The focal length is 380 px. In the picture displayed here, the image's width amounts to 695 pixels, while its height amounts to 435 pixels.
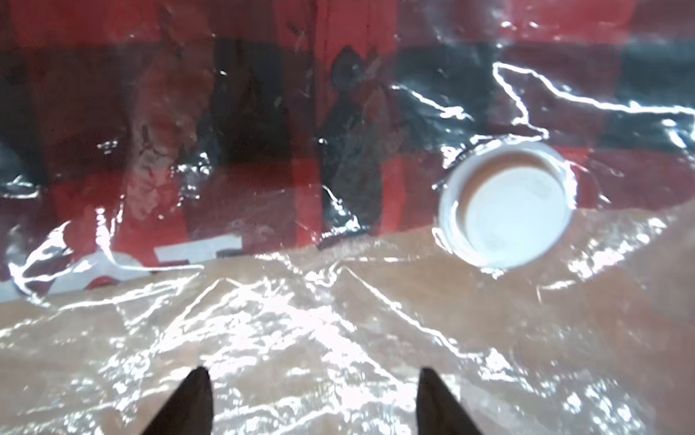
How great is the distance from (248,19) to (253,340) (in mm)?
122

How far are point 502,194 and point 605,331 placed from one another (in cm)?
14.5

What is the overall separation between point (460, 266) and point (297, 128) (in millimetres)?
107

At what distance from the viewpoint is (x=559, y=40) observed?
12.1 centimetres

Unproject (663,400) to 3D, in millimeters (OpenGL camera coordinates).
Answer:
(194, -104, -275)

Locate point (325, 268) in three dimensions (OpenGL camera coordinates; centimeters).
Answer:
(-1.1, -2.0, -17.2)

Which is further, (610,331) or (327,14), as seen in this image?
(610,331)

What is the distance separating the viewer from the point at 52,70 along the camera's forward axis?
97mm

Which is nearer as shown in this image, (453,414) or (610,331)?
(453,414)

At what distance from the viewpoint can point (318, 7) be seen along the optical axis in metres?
0.11

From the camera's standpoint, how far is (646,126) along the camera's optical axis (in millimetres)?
138

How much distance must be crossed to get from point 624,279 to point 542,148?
135 millimetres

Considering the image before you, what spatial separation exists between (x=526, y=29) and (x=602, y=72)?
0.03m

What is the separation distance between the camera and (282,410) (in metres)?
0.18

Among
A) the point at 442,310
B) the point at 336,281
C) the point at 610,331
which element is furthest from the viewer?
the point at 610,331

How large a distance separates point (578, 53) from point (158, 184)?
5.62 inches

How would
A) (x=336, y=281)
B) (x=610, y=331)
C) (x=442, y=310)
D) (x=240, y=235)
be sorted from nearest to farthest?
1. (x=240, y=235)
2. (x=336, y=281)
3. (x=442, y=310)
4. (x=610, y=331)

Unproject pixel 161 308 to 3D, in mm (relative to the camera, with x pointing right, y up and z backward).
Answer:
(-75, -34, -151)

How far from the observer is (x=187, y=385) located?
85 millimetres

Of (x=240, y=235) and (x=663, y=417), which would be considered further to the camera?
(x=663, y=417)

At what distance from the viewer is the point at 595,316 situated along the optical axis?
0.23 metres

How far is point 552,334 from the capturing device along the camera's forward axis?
0.746 feet

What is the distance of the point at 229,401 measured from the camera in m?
0.17
